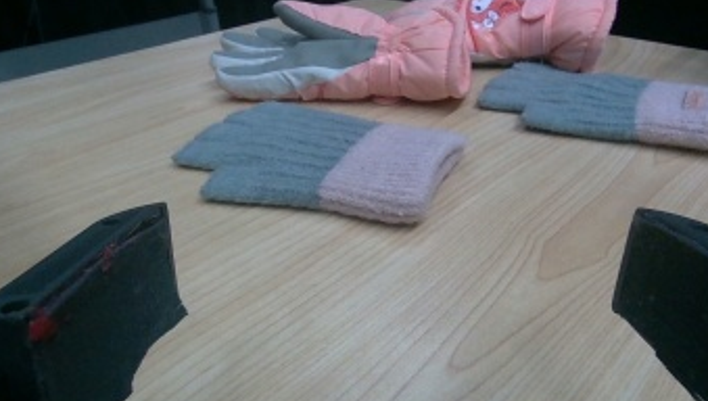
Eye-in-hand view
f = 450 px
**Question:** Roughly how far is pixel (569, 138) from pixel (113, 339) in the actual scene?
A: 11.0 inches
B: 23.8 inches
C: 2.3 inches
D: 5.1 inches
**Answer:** A

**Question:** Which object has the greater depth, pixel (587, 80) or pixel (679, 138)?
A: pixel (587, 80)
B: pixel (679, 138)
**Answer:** A

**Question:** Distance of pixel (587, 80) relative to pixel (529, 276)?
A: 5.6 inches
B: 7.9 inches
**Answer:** B

